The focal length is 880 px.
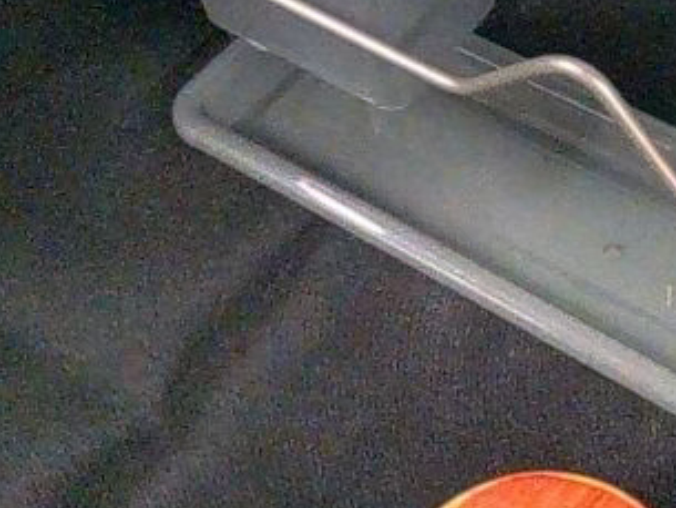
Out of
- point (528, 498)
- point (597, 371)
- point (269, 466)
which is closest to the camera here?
point (528, 498)

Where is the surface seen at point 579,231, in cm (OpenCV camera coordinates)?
(6.0, -0.6, 21.1)

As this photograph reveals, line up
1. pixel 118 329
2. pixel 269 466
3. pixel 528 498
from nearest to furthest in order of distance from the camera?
pixel 528 498
pixel 269 466
pixel 118 329

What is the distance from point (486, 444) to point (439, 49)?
0.09m

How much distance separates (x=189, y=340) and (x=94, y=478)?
0.04m

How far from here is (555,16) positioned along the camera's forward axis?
0.26 m

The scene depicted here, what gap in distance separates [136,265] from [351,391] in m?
0.07

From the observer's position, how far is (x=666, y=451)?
0.19m

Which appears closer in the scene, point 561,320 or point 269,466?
point 561,320

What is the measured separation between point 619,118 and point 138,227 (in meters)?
0.15

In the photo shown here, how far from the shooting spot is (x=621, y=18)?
254 millimetres

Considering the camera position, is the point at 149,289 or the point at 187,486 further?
the point at 149,289

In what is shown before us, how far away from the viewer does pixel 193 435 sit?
214mm

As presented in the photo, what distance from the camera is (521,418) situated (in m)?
0.20

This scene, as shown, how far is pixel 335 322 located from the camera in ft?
0.72

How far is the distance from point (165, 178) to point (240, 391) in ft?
0.22

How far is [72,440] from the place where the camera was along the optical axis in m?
0.22

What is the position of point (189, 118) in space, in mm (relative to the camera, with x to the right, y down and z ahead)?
(-37, -34, 233)

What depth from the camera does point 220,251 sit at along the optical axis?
9.28 inches

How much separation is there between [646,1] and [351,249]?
0.12 m

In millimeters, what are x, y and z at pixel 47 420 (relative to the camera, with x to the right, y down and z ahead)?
(-69, 40, 223)

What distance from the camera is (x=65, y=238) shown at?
9.69 inches

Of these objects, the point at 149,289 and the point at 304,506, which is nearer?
the point at 304,506
